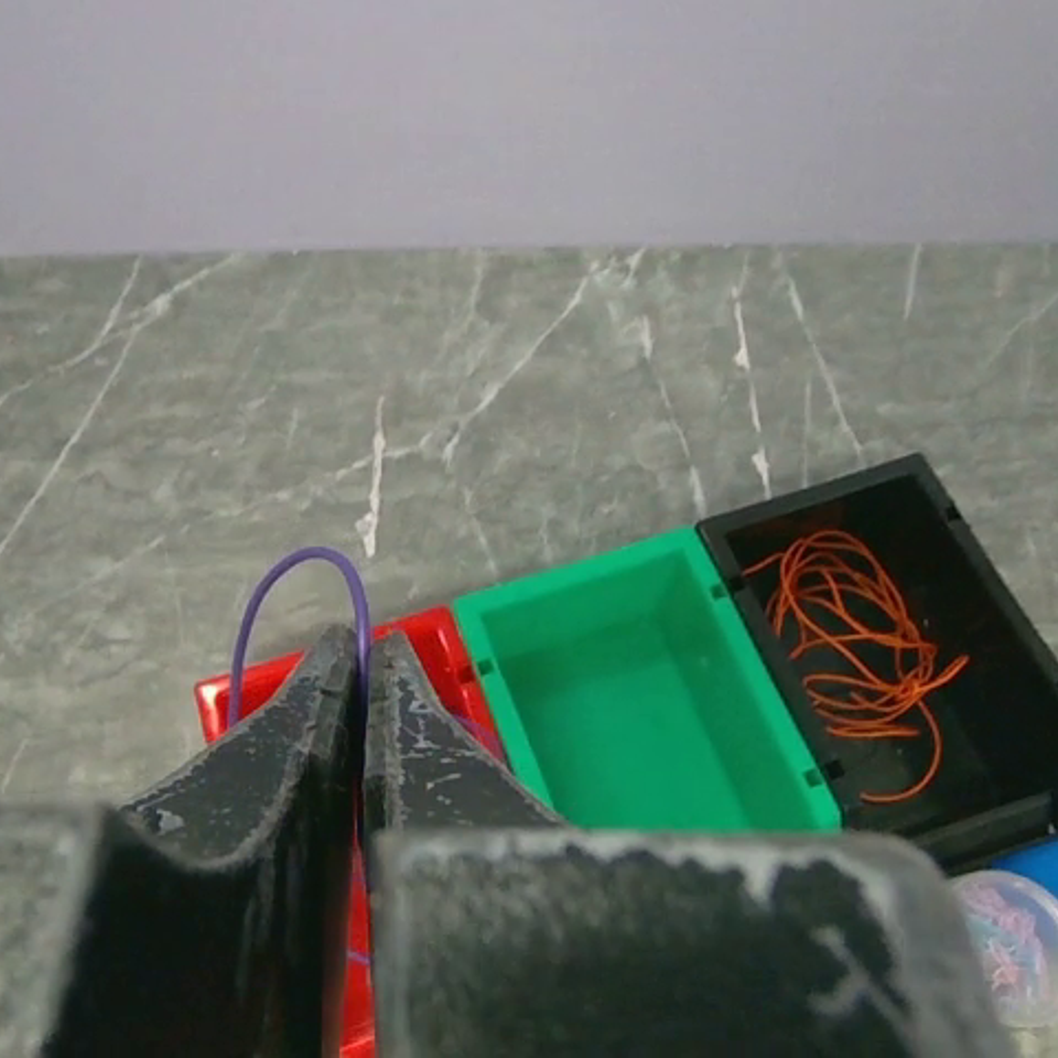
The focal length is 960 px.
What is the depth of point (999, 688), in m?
0.438
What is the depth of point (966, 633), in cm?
45.0
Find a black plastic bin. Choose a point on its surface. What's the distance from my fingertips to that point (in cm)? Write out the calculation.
Where the fingertips would meet: pixel (368, 646), depth ≈ 14.9 cm
Black plastic bin: pixel (1003, 799), depth ≈ 45.3 cm
Ahead = object depth - fingertip depth = 45.3 - 14.9 = 30.4 cm
Right of the fingertips ≈ 29.3 cm
Down from the fingertips ≈ 11.0 cm
Total distance = √(ahead² + right² + down²) = √(30.4² + 29.3² + 11.0²) = 43.6 cm
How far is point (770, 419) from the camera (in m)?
0.561
